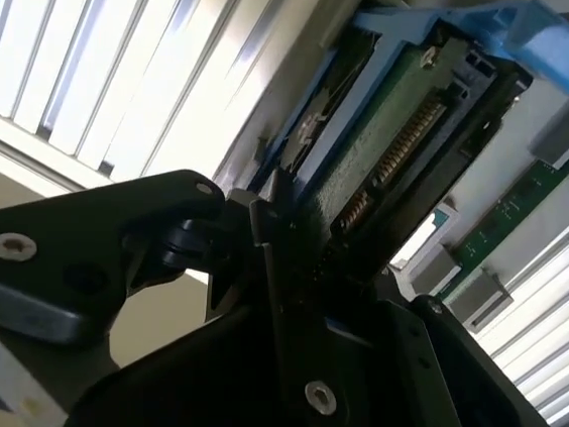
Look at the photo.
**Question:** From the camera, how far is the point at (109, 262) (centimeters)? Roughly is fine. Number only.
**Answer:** 8

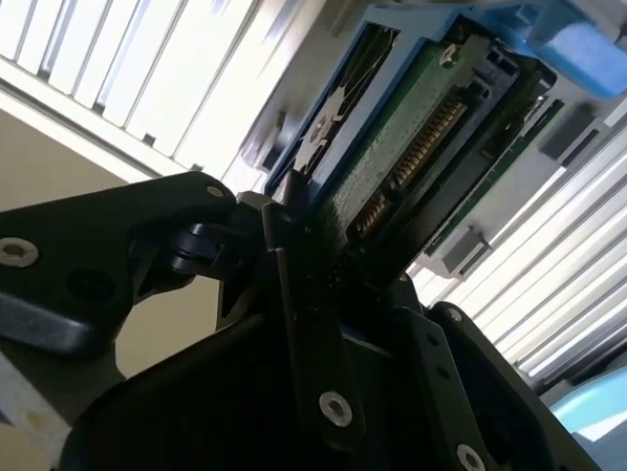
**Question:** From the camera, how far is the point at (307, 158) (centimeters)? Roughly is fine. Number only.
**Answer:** 16

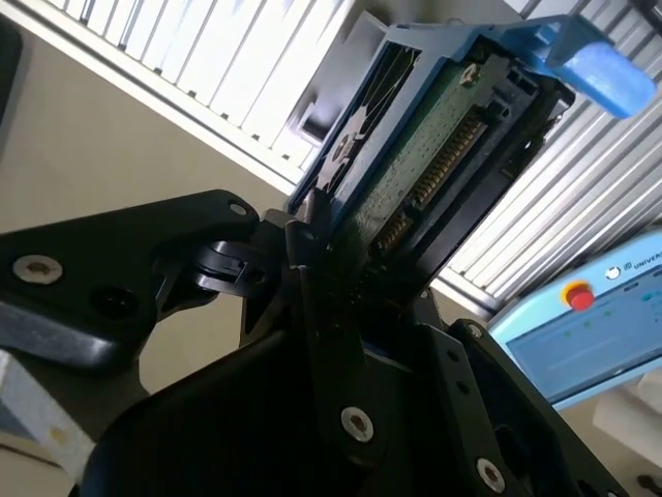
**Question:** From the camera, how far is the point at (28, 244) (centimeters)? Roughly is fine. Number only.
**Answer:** 7

